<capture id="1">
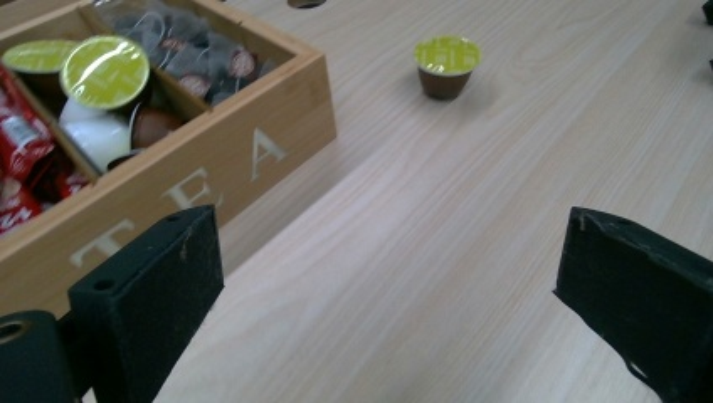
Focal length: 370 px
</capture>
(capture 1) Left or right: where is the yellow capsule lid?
left

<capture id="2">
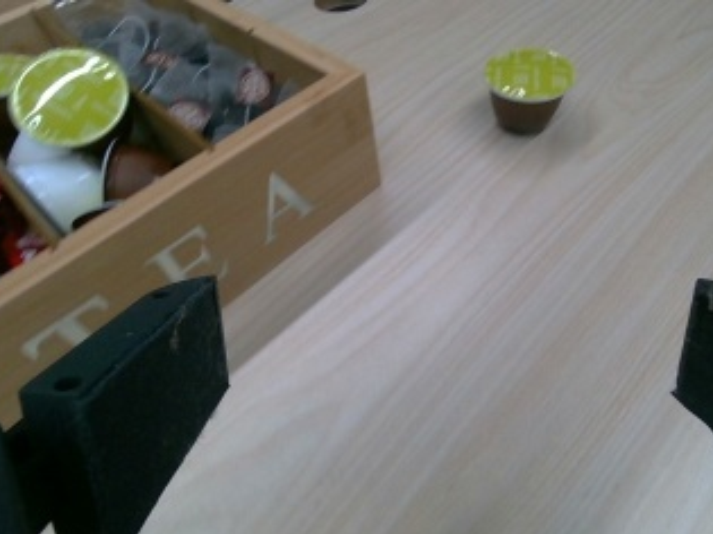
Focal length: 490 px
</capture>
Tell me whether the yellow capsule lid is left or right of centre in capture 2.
left

